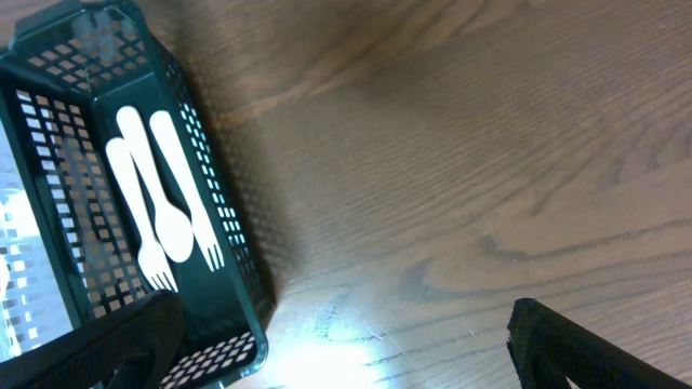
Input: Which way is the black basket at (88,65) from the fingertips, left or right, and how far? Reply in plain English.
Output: With respect to the gripper tips, the lateral displacement of the black basket is 22.4 centimeters to the left.
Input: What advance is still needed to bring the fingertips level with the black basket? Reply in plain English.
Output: Depth-wise, along the approach, the black basket lies in front of the fingers by 24.9 centimeters.
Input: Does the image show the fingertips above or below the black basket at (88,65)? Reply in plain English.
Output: The fingertips appear below the black basket at (88,65) in the image.
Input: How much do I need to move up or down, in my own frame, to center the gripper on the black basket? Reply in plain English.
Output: Measured in the wrist cam image, the black basket's vertical distance from the end effector's aim line is 4.7 centimeters up.
